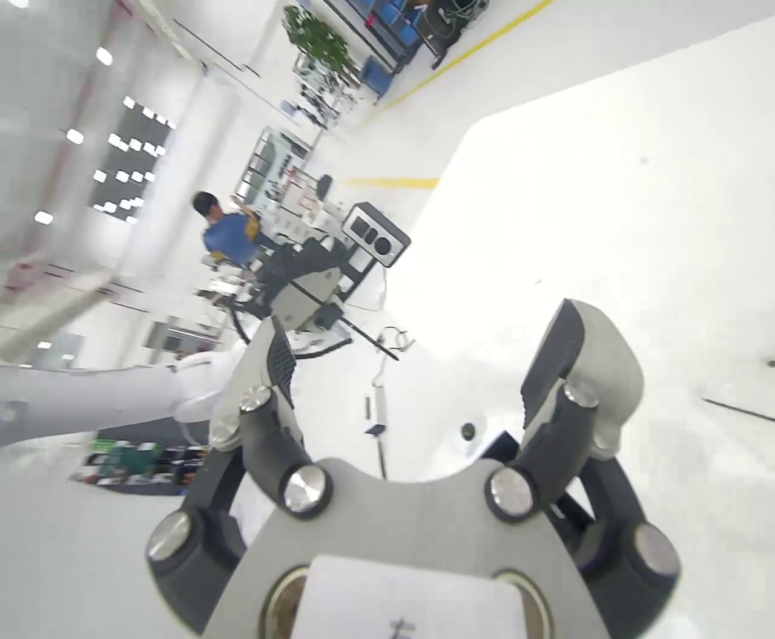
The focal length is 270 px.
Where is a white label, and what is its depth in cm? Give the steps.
Pixel: (351, 598)
Opposite edges: (303, 597), (521, 597)
Apparent size = 521 - 303 = 218 px
Physical size: about 3.6 cm
Depth = focal length * physical size / apparent size = 270 * 3.6 / 218 = 4.5 cm
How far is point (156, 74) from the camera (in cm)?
530.5
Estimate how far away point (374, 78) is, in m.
4.486
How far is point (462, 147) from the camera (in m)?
0.762
